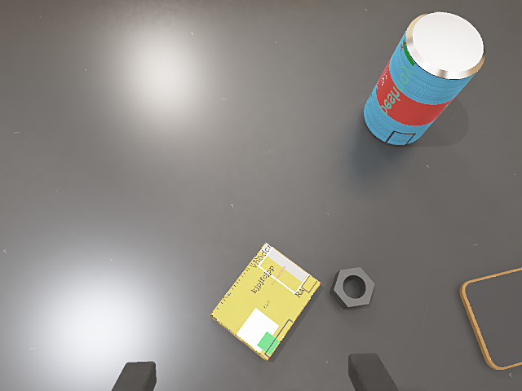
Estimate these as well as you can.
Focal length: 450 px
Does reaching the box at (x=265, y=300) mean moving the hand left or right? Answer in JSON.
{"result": "right"}

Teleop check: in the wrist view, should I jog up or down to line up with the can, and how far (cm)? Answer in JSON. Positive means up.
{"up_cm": 11.8}

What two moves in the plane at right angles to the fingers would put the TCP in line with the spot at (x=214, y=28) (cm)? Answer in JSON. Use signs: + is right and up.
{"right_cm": -3.6, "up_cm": 18.9}

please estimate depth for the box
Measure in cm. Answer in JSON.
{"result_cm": 37.5}

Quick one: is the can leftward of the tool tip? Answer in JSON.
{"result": false}

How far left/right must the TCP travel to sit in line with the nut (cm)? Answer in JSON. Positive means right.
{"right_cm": 10.0}

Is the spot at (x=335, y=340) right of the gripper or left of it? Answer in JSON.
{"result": "right"}

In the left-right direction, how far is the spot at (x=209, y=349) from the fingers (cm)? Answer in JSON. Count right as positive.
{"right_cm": -3.4}

